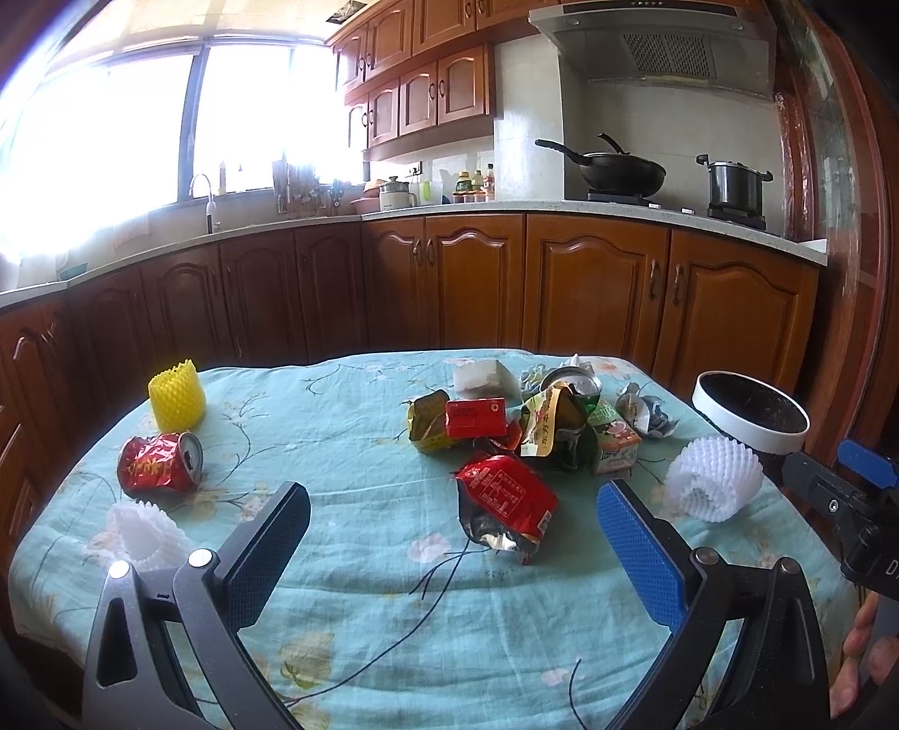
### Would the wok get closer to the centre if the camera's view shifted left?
No.

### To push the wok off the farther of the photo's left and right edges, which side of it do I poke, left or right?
Right.

